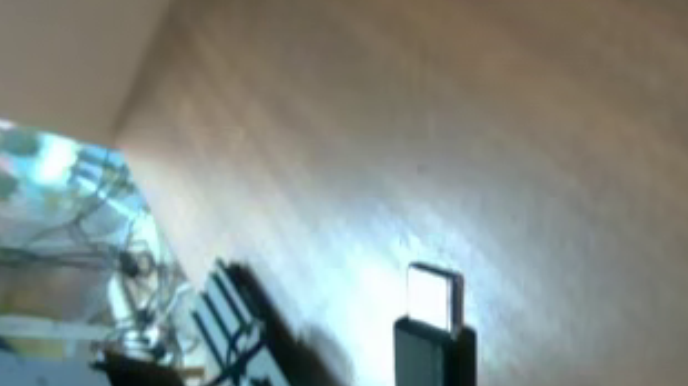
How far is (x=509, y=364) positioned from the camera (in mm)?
383

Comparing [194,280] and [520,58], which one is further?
[194,280]

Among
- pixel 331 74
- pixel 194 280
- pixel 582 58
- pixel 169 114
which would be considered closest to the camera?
pixel 582 58

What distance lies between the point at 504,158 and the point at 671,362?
15.7cm

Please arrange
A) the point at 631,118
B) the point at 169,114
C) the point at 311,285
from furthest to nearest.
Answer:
the point at 169,114 > the point at 311,285 > the point at 631,118

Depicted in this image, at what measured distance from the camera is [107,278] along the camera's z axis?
282.7 centimetres

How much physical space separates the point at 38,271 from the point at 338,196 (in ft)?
7.956

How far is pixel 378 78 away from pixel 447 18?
0.232ft

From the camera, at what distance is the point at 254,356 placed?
1.717 feet

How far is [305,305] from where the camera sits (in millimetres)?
537

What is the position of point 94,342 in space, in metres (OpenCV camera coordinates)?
(-0.908, 0.560, 2.780)

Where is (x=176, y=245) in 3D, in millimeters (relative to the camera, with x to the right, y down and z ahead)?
(-156, 51, 713)

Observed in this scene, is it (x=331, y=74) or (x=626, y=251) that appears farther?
(x=331, y=74)

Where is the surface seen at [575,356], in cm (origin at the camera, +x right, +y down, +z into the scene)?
(11.9, 8.3, 35.2)

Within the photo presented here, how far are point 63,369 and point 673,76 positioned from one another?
33.7 cm

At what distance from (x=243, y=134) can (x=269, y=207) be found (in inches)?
3.57

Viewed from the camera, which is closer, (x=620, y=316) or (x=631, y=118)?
(x=620, y=316)

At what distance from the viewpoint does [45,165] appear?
2617 millimetres

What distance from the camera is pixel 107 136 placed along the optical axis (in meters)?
0.907

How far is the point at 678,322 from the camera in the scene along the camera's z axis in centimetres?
31.4

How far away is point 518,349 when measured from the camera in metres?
0.381

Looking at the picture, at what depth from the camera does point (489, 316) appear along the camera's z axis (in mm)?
402

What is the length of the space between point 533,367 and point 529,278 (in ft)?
0.159
